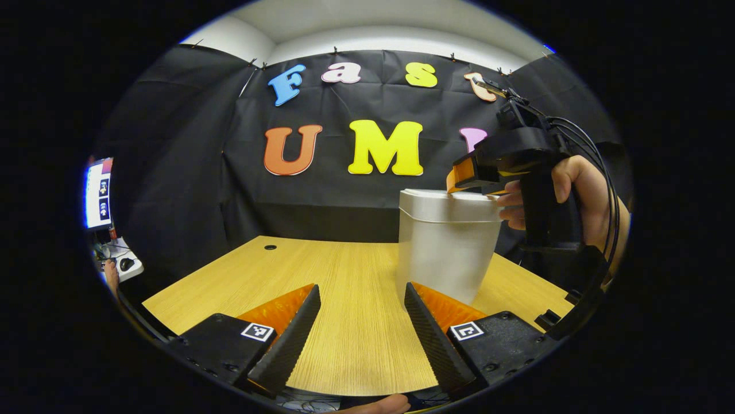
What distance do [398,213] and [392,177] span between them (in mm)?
173

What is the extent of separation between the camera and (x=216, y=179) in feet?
2.245

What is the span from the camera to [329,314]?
32.8 centimetres

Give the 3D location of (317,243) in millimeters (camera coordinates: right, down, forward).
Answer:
(-201, 142, 743)

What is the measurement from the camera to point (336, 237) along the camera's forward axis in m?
0.778

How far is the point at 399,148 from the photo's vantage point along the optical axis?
76.2cm

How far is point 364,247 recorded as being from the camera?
0.735m

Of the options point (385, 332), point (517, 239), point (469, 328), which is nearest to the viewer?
point (469, 328)

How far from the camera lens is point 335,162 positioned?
758 mm

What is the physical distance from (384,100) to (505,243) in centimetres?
103.7

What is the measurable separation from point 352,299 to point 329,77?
1099 mm

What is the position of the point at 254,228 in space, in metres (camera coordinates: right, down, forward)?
(-0.538, 0.081, 0.772)

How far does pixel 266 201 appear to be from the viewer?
2.469 ft

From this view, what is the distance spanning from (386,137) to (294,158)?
43.1 cm

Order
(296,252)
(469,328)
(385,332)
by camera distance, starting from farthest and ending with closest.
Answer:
1. (296,252)
2. (385,332)
3. (469,328)

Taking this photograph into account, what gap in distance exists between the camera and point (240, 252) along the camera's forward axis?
1.837 feet

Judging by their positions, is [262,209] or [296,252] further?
[262,209]

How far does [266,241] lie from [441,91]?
1.233 metres

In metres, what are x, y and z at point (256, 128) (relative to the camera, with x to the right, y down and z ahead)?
(-0.550, -0.488, 0.715)

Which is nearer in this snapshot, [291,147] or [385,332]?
[385,332]

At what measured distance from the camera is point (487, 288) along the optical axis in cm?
39.7

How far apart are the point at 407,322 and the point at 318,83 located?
3.785ft

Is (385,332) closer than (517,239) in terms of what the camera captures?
Yes
